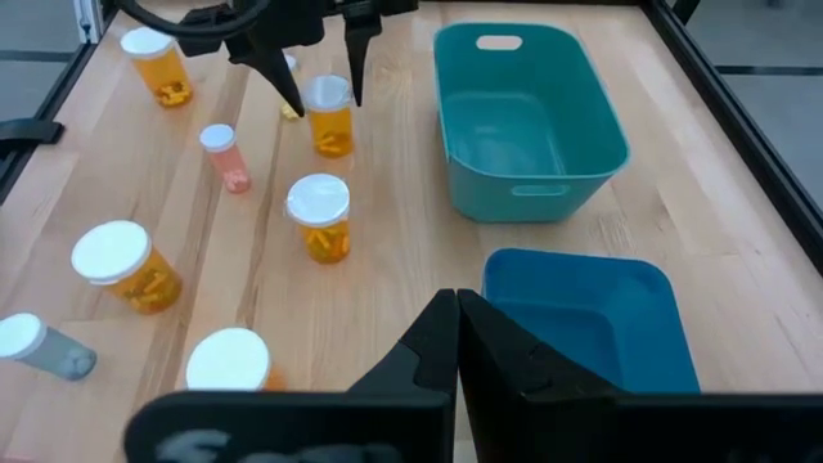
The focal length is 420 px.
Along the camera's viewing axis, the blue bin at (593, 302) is 0.326 meters out.
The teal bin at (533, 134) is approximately 0.165 meters in width.
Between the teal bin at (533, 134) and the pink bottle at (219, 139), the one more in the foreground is the pink bottle.
